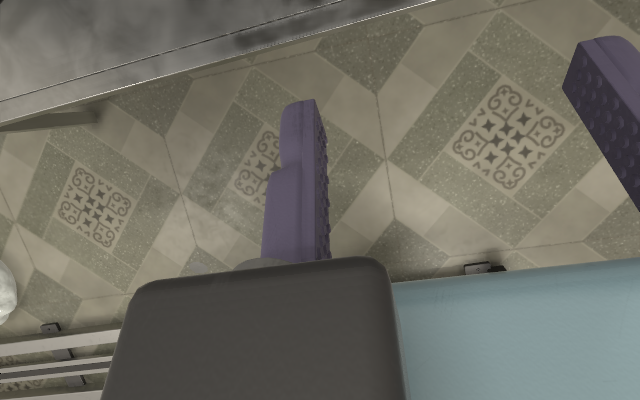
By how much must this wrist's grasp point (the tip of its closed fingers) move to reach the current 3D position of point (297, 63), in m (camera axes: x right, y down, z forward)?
(-0.051, -0.274, 0.671)

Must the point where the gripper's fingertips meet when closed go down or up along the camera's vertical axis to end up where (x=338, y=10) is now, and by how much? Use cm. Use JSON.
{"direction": "up", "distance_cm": 21.1}

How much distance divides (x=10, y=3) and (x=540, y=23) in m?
0.898

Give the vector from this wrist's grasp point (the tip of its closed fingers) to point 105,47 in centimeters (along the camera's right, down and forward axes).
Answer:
(-30.3, -18.7, 38.6)

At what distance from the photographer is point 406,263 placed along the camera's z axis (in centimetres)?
88.2

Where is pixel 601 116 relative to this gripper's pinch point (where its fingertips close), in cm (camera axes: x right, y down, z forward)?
(7.1, 0.6, -2.5)

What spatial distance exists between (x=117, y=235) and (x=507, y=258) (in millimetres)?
1007

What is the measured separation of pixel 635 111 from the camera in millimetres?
79

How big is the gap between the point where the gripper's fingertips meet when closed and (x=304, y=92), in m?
0.720

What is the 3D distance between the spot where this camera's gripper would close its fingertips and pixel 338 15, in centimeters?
39.3

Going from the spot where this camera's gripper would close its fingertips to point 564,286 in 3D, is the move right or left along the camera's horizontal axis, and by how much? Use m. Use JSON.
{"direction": "right", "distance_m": 0.034}

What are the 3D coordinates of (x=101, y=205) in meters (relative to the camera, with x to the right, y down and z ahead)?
(-0.586, 0.015, 0.955)

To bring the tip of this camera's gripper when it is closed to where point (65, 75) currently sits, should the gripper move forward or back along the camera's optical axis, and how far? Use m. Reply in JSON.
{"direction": "forward", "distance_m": 0.405}

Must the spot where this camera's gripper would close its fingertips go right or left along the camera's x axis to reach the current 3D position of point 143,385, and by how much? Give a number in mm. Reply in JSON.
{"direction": "left", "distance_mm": 19}

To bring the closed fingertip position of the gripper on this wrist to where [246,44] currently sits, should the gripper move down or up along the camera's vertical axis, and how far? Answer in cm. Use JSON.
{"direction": "up", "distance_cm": 18.0}

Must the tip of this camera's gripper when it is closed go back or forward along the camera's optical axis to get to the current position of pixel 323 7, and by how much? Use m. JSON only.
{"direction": "forward", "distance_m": 0.334}

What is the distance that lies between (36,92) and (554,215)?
1.009 metres

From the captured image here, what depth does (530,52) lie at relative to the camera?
0.720 meters

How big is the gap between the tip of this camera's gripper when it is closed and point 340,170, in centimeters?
72.7

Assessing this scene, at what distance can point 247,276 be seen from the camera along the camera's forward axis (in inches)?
1.58
